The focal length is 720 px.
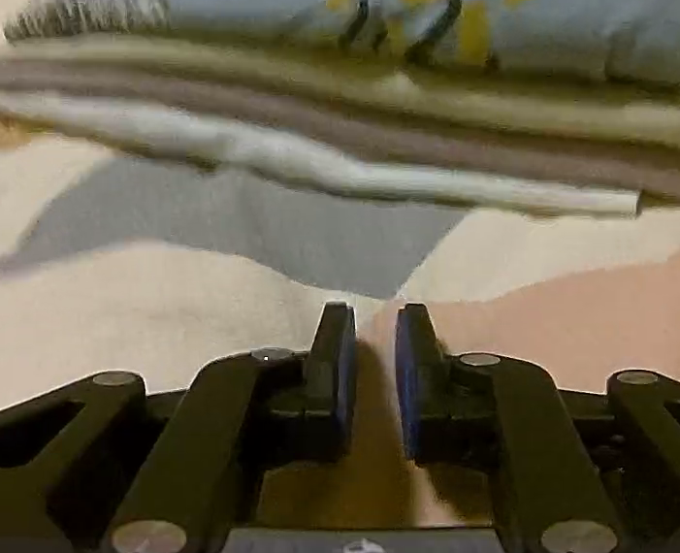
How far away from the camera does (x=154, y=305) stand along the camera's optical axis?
17.7cm

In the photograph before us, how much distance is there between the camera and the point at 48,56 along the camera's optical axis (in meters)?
0.234

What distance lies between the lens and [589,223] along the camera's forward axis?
0.173 meters

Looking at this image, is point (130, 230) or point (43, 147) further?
point (43, 147)

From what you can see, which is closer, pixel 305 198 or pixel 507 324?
pixel 507 324

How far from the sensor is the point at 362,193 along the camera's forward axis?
203mm

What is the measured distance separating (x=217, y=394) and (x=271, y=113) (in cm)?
13.4

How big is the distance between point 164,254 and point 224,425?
11.9 cm

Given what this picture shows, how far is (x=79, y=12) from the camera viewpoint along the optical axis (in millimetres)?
227

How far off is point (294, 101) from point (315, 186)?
26 mm

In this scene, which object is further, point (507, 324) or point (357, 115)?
point (357, 115)

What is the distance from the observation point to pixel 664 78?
159 mm

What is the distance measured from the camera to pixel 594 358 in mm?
144

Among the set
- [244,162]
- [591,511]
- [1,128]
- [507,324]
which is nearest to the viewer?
[591,511]

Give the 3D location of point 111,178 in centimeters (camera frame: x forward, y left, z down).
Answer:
(22.8, 7.6, -3.1)

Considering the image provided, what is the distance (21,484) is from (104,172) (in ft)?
0.592

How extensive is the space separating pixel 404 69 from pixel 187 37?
71 millimetres

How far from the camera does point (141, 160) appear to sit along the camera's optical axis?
0.233m

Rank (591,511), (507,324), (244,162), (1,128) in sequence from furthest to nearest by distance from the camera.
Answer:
(1,128) → (244,162) → (507,324) → (591,511)

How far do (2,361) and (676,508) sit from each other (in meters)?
0.163

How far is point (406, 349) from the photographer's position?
116mm

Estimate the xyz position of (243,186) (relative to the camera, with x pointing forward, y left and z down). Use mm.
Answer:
(213, 29, -26)

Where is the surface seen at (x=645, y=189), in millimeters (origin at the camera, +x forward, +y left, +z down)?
(173, -78, -21)
